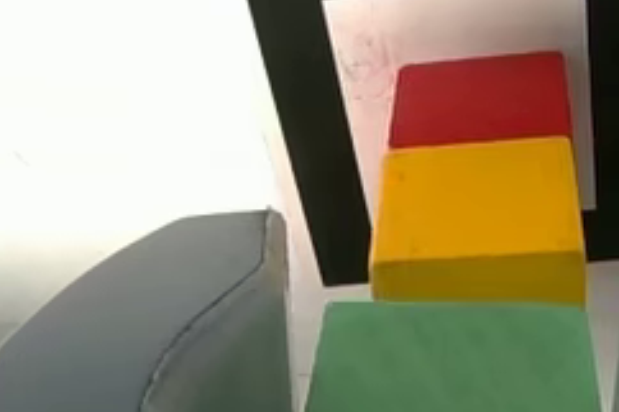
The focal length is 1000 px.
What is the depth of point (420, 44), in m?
0.25
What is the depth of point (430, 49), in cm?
24.6
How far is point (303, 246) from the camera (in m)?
0.29
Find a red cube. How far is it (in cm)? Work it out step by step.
Pixel: (487, 95)
Edge pixels: (394, 105), (565, 93)
Apparent size = sqrt((565 - 394)^2 + (105 - 93)^2) = 171 px
Real size: about 3.9 cm
Depth = focal length * real size / apparent size = 1000 * 3.9 / 171 = 22.8 cm
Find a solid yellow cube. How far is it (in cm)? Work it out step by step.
Pixel: (477, 221)
Edge pixels: (379, 221), (579, 221)
Apparent size = 579 - 379 = 200 px
Real size: about 3.9 cm
Depth = focal length * real size / apparent size = 1000 * 3.9 / 200 = 19.5 cm
